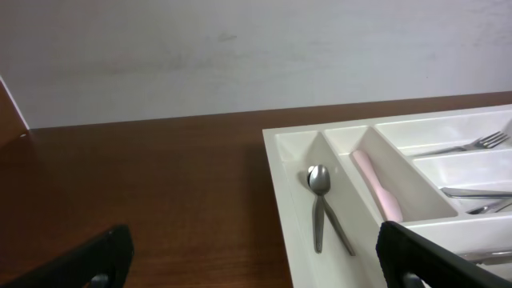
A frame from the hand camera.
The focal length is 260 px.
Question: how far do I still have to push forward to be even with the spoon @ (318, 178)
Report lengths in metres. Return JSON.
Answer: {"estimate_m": 0.229}

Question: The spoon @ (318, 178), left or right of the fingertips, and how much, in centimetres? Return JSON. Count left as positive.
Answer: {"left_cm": -8.6}

